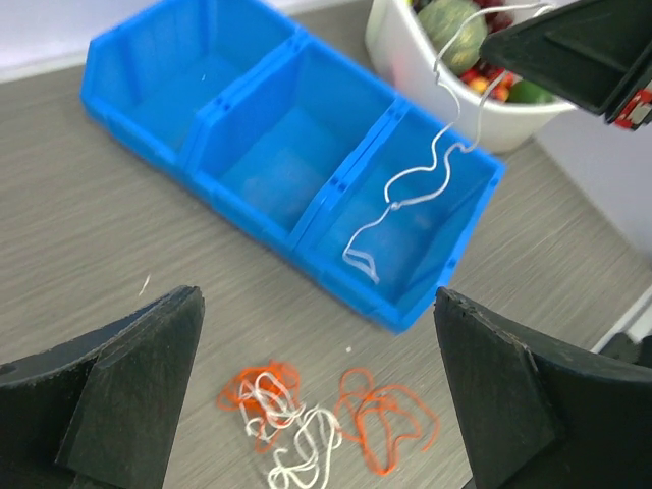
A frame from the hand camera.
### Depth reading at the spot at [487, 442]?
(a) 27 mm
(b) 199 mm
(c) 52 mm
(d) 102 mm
d

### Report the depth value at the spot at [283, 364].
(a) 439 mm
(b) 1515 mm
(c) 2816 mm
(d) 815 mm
a

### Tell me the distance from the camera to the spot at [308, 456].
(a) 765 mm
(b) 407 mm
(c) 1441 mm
b

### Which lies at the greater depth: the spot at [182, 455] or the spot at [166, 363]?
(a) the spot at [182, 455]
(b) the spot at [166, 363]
a

